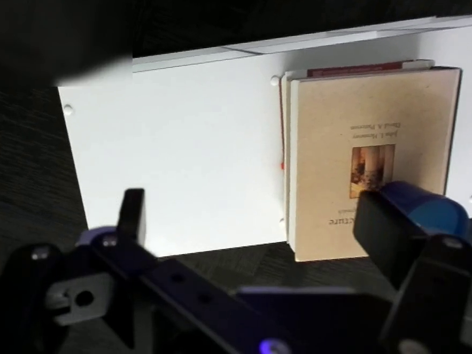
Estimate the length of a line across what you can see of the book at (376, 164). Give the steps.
Physical size ≈ 19.7 cm
Endpoints: (289, 164), (448, 165)
Size in the image = sqrt((448 - 289)^2 + (165 - 164)^2) = 159 px
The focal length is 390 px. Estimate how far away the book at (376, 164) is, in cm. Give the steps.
Depth = focal length * physical size / size in the image = 390 * 19.7 / 159 = 48.3 cm
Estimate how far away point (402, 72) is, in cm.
46.3
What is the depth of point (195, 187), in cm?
60.2
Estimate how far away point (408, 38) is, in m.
0.542
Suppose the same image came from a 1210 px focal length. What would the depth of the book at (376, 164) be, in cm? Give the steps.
Depth = focal length * physical size / size in the image = 1210 * 19.7 / 159 = 149.9 cm
